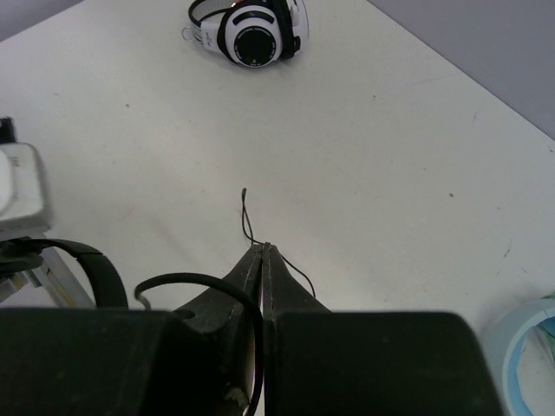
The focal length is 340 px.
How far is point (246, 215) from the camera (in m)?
0.489
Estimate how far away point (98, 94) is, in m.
0.552
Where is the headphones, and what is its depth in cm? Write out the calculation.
Location: (257, 32)
Endpoints: (192, 33), (308, 33)
Span in pixels = 308 - 192 = 116 px
True span ~ 19.0 cm
Distance from the camera = focal length * true span / span in pixels = 340 * 19.0 / 116 = 55.7 cm
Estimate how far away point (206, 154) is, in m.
0.522
